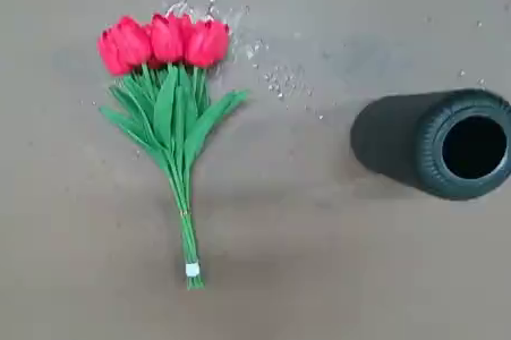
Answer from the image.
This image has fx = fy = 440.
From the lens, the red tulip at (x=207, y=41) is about 48.5 centimetres away.
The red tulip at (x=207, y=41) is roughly 4.5 centimetres across.
